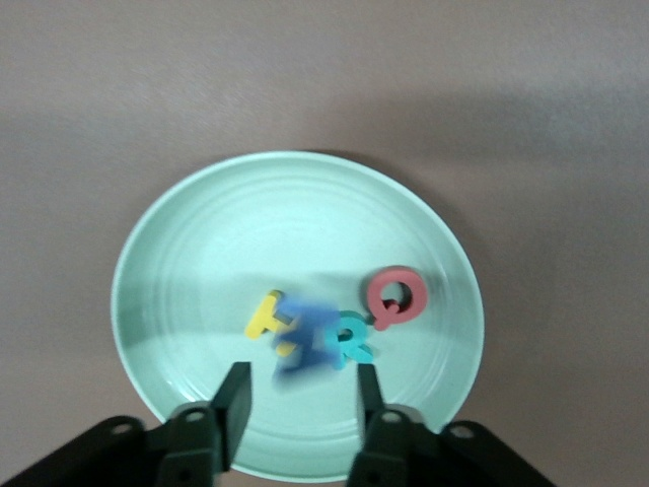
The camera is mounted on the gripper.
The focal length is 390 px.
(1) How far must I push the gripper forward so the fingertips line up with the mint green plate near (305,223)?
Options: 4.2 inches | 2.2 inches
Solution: 2.2 inches
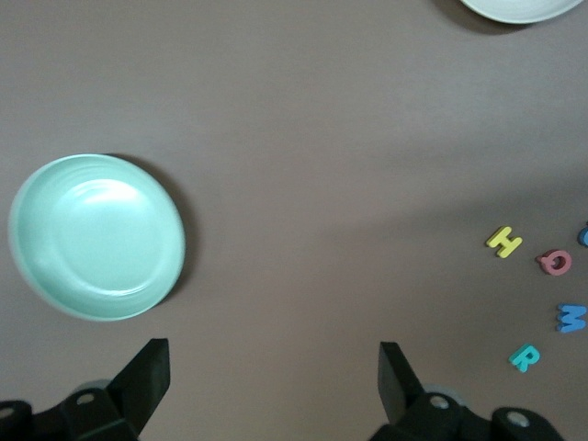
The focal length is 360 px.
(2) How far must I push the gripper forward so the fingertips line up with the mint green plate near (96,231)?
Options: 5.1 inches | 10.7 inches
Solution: 10.7 inches
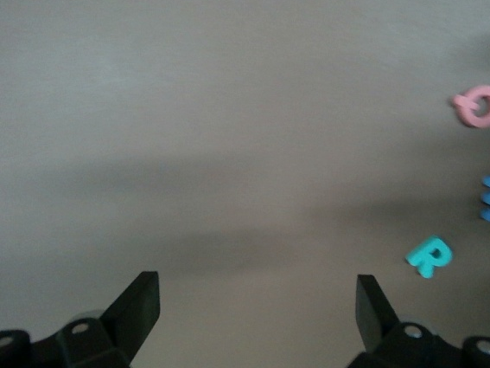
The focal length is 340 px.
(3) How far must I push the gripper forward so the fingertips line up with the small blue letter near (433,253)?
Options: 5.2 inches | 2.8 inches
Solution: 5.2 inches
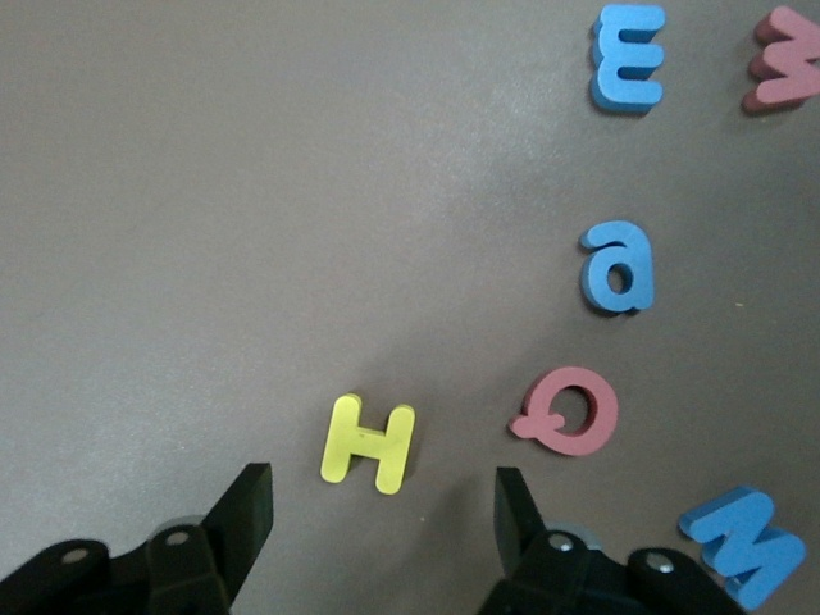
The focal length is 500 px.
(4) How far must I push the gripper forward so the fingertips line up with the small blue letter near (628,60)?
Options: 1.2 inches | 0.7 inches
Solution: 1.2 inches
